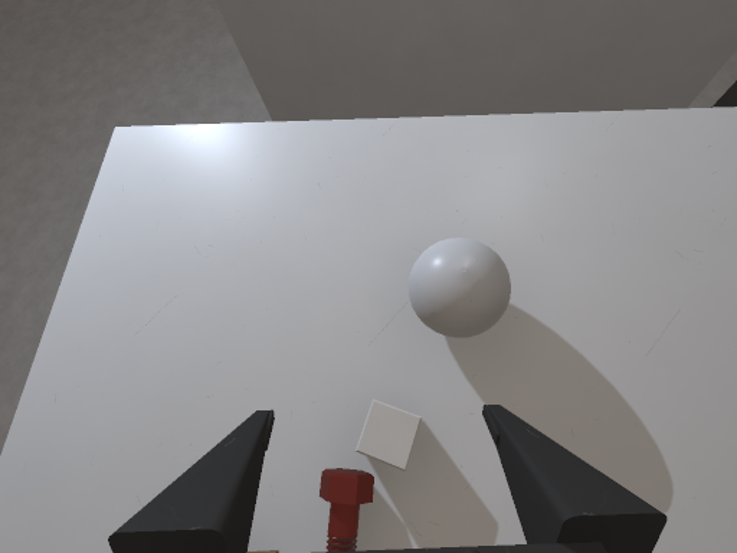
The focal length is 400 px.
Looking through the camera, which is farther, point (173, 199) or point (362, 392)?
point (173, 199)

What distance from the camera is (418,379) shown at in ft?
0.781

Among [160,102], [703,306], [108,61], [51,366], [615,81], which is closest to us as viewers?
[703,306]

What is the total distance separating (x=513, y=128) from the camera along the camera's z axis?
0.292m

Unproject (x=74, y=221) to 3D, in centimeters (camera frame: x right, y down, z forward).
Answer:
(-109.7, -20.6, 147.2)

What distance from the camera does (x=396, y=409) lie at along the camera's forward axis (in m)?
0.207

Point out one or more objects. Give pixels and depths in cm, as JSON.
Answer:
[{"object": "ball", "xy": [459, 287], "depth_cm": 19.8}, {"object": "bolt", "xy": [344, 504], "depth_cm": 20.1}]

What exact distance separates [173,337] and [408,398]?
0.161 metres

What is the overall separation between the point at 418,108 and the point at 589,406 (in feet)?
1.899

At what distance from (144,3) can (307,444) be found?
238.2 centimetres

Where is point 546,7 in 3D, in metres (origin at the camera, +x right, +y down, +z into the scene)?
(0.225, -0.340, 0.501)

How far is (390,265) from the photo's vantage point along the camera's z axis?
266 millimetres

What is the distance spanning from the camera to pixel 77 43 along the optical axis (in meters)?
1.826

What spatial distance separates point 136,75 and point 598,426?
2.098 metres

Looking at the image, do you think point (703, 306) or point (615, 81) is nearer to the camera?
point (703, 306)

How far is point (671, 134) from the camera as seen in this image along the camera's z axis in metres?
0.276

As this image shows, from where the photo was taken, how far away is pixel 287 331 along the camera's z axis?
25.8 centimetres

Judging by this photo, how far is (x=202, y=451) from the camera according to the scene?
0.238 m
